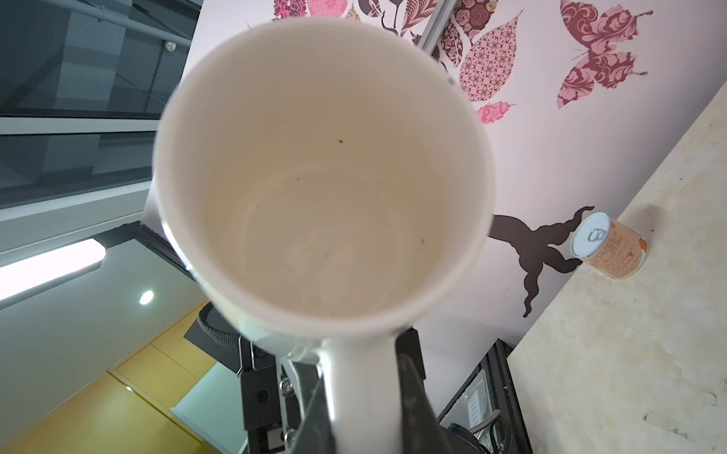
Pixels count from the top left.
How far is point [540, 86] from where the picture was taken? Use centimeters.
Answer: 56.5 cm
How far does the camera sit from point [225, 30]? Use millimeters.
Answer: 673 mm
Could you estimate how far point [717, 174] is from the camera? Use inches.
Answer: 15.6 in
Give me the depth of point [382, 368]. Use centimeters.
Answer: 7.9 cm
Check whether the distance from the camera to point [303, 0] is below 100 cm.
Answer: Yes
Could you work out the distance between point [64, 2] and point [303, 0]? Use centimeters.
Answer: 175.4 cm
